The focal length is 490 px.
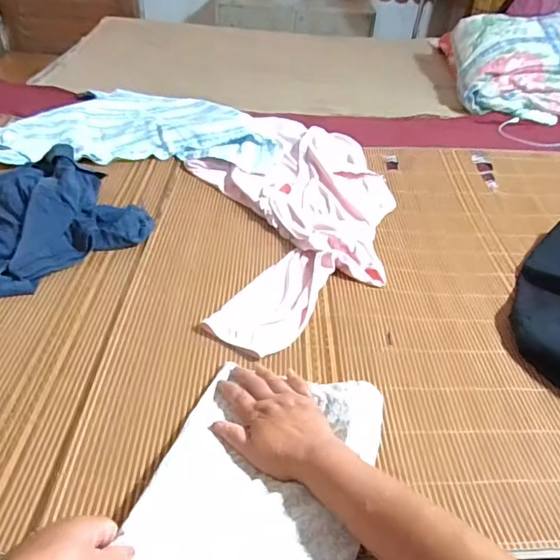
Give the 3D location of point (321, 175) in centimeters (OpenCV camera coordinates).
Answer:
(9.1, -22.5, 107.4)

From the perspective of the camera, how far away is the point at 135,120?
1.145m

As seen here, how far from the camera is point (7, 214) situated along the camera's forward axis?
792 mm

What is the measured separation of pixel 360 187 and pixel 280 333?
497 millimetres

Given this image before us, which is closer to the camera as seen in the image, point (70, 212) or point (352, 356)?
point (352, 356)

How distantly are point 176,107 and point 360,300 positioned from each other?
71.0 centimetres

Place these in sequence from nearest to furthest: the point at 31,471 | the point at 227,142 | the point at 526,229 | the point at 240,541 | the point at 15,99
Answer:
1. the point at 240,541
2. the point at 31,471
3. the point at 526,229
4. the point at 227,142
5. the point at 15,99

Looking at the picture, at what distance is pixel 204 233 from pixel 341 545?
0.592m

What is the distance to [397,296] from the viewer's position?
0.775 m

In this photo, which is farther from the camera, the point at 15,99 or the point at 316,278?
the point at 15,99

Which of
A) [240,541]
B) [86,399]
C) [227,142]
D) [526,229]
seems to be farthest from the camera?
[227,142]

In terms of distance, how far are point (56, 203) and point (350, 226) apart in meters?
0.505

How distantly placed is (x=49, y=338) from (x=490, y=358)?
606 millimetres

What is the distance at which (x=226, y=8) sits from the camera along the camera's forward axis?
95.44 inches

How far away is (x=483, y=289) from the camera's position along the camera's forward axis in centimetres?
82.6

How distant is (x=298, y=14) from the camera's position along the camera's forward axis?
2.374 meters

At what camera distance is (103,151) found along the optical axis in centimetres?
106.2

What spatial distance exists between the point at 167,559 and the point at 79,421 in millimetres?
210

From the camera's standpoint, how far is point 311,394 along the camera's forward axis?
1.882 ft

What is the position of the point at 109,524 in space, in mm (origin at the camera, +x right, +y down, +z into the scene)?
(-149, 213, 412)

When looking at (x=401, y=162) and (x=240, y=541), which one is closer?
(x=240, y=541)

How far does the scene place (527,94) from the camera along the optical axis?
4.680 ft

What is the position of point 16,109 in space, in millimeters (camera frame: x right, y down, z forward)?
(-643, -412, 1248)
